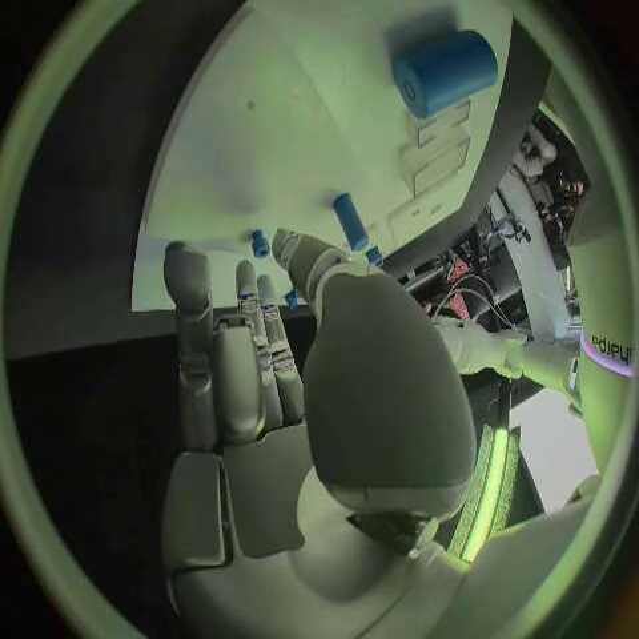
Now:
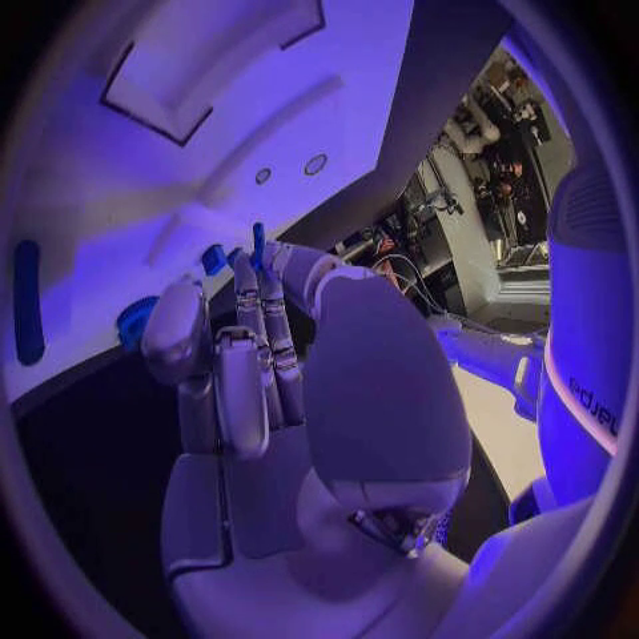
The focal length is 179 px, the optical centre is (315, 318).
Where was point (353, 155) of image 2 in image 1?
[451, 201]
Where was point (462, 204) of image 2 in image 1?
[529, 230]
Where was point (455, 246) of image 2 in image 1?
[523, 276]
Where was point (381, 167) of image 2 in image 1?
[464, 205]
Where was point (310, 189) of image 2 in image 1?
[427, 220]
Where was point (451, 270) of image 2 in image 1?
[521, 302]
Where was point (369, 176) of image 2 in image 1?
[454, 215]
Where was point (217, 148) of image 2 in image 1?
[407, 195]
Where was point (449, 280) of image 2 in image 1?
[521, 314]
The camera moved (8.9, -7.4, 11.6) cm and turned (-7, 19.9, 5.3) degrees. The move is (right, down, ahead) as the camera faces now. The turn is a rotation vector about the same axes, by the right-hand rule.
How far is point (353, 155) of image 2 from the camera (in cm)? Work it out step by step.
In image 1: (451, 201)
Lens distortion: too large to triangulate
Depth by eye ~ 15.7 cm
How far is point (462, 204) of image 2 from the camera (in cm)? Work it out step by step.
In image 1: (529, 230)
Lens distortion: too large to triangulate
Depth by eye ~ 190.5 cm
